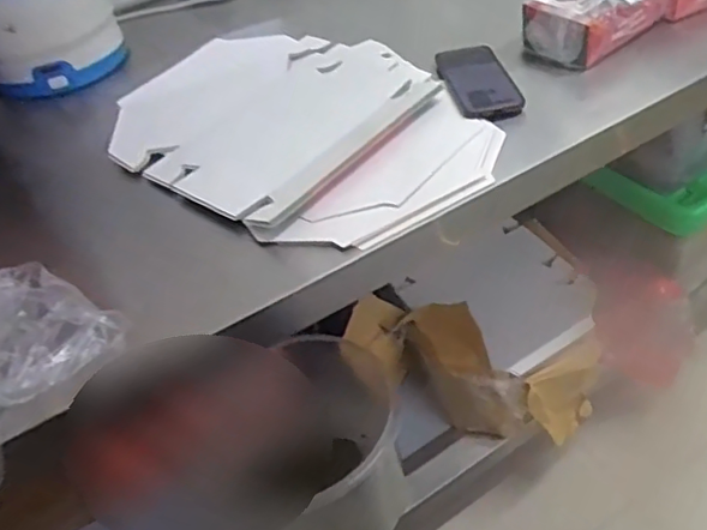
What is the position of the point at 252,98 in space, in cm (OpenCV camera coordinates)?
(-12.1, -21.3, 92.3)

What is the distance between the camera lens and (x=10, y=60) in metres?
0.976

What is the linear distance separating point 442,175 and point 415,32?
63.0 centimetres

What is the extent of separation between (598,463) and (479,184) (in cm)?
84.9

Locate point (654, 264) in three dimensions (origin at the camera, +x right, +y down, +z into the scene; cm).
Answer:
(57.4, -0.1, 121.7)

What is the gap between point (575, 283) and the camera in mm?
1268

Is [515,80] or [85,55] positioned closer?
[515,80]

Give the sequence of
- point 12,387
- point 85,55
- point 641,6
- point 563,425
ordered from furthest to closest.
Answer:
point 563,425 > point 85,55 > point 641,6 > point 12,387

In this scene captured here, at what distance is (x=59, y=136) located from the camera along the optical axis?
1.010 metres

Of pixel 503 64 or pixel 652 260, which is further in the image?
pixel 652 260

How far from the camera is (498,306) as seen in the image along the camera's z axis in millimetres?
1305

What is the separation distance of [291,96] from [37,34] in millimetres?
344

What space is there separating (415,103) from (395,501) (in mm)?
669

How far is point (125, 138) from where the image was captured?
34.99 inches

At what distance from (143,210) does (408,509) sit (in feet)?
2.101

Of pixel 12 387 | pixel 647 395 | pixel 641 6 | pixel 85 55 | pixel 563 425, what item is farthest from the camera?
pixel 647 395

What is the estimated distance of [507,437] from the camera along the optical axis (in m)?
1.193

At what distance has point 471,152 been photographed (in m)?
0.763

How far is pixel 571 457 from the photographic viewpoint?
1.324 metres

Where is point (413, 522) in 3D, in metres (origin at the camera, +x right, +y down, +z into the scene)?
(0.113, 0.461, 1.218)

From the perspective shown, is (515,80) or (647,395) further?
(647,395)

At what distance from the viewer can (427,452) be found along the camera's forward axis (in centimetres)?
119.9

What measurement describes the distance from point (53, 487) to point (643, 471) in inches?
41.93
